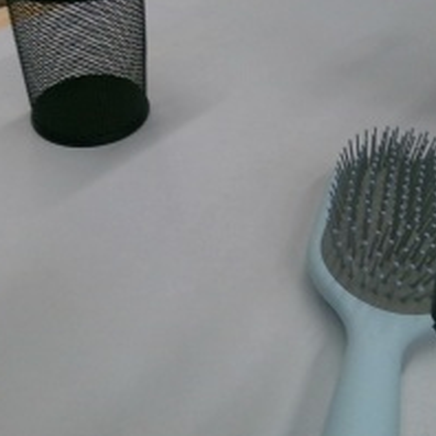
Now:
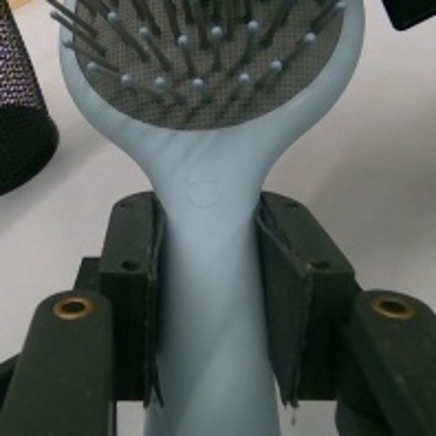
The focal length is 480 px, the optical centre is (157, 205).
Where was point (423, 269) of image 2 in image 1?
hidden
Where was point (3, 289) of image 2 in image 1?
[109, 214]
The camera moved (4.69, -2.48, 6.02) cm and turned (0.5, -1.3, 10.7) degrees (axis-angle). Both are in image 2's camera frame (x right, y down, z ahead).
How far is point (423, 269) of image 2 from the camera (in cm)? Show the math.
In image 1: hidden, so can't triangulate
Depth ≈ 17.5 cm
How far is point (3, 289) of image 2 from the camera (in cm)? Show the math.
In image 1: (109, 214)
Lens distortion: small
Without the rotation = (109, 214) rotated by (-0.5, 1.3, -10.7) degrees = (123, 226)
Disparity in x = 123 - 3 = 120 px
Pixels from centre = 123 - 157 = -34 px
Depth = (focal length × move right - pixels from centre × move ahead) / disparity = (480 × 4.69 - (-34) × 6.02) / 120 = (2251.2 - (-204.68)) / 120 = 2455.88 / 120 = 20.5 cm
